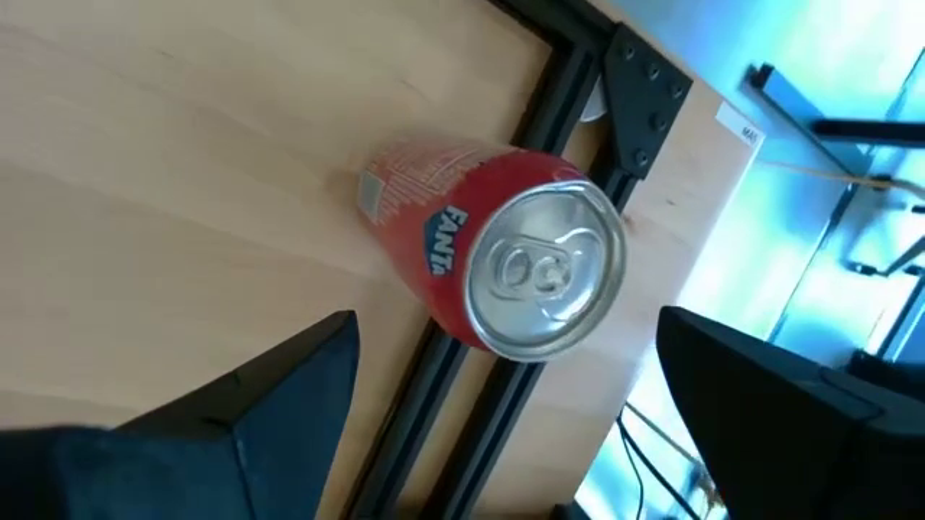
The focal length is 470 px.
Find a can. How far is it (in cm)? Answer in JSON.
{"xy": [493, 223], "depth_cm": 11.8}
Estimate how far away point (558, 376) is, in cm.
30.2
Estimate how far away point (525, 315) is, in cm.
13.3
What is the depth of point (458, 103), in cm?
23.0
